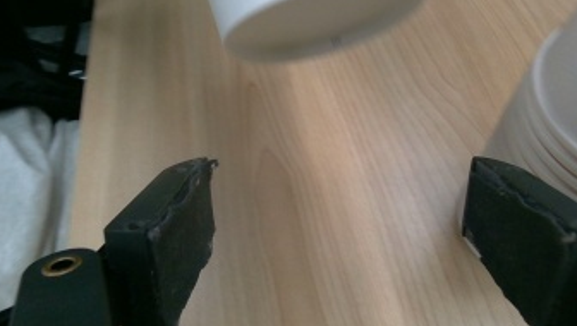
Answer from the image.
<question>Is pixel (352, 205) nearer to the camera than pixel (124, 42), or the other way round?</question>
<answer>Pixel (352, 205).</answer>
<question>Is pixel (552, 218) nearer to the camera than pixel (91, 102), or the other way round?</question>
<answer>Pixel (552, 218).</answer>
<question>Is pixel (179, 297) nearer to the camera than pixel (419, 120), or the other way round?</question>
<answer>Pixel (179, 297).</answer>
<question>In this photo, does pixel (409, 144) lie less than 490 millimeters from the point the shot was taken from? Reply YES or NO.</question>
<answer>YES.</answer>
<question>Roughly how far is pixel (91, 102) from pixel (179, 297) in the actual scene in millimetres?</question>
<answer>Approximately 247 millimeters.</answer>
